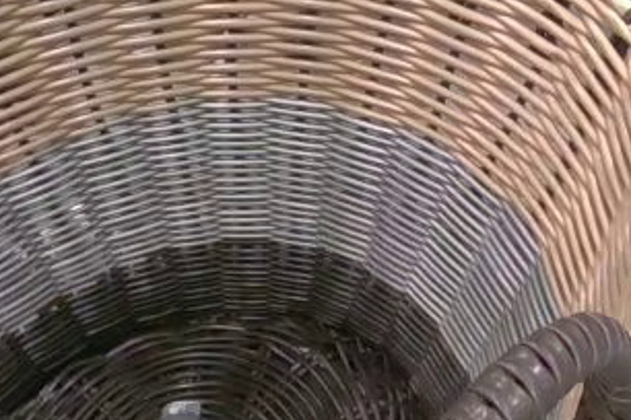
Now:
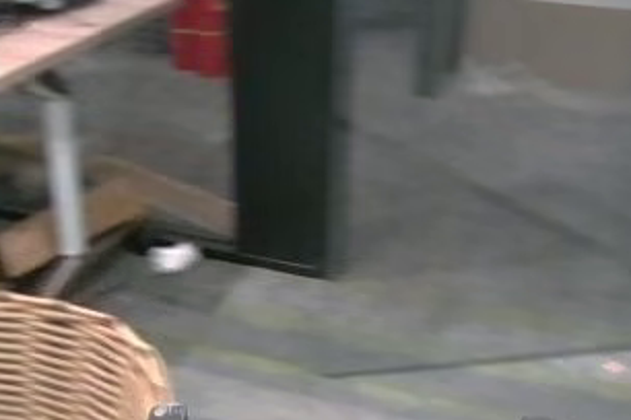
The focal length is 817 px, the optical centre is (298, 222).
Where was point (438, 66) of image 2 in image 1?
out of view
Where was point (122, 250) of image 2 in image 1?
out of view
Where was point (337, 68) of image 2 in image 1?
out of view
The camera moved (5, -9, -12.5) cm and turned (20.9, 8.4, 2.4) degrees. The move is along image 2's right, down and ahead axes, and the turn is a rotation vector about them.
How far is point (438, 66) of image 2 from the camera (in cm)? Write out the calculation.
Same point in image 1: out of view, so can't triangulate
Depth: about 174.2 cm
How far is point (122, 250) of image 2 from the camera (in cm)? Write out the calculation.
Same point in image 1: out of view, so can't triangulate
Depth: about 229.1 cm
